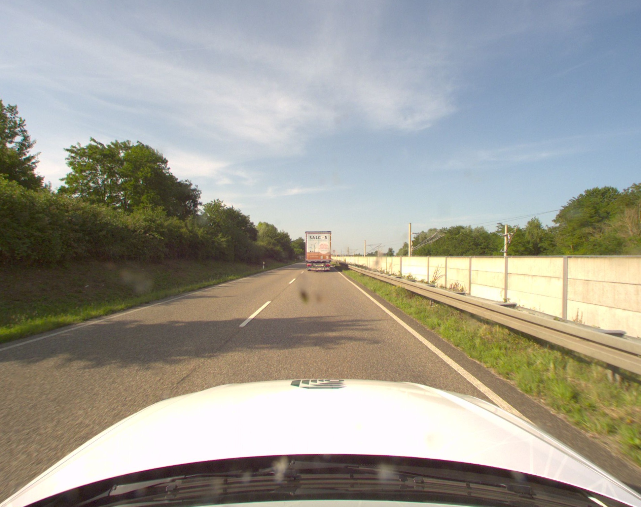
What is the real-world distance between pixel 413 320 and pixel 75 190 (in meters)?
43.6

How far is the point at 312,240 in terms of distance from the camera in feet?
105

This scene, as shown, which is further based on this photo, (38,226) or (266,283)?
(266,283)

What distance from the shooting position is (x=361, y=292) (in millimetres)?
14210

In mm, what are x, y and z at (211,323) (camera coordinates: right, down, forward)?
(-2595, 1640, 7641)

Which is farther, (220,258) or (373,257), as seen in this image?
(373,257)

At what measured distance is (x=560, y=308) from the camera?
54.2ft

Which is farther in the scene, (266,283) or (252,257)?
(252,257)

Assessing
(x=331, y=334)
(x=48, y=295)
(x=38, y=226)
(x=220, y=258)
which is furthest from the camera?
(x=220, y=258)

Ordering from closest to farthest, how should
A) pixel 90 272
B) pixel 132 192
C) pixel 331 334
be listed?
pixel 331 334
pixel 90 272
pixel 132 192

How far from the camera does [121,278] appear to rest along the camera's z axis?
51.6 ft

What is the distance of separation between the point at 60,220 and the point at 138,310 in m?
8.48

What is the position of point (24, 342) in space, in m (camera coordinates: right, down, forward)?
(-5.60, 1.67, 6.01)

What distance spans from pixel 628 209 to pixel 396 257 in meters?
55.2

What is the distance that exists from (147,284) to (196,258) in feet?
44.5

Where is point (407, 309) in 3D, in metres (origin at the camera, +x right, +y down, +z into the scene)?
(2.32, 1.50, 8.83)

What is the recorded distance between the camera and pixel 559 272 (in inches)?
654

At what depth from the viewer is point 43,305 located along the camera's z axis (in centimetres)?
1014

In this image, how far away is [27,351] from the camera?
17.9 feet

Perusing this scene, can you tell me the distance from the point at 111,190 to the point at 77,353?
4056cm

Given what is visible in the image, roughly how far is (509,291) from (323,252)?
1624 centimetres

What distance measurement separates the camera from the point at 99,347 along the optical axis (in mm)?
5659

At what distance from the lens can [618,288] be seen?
13.3m
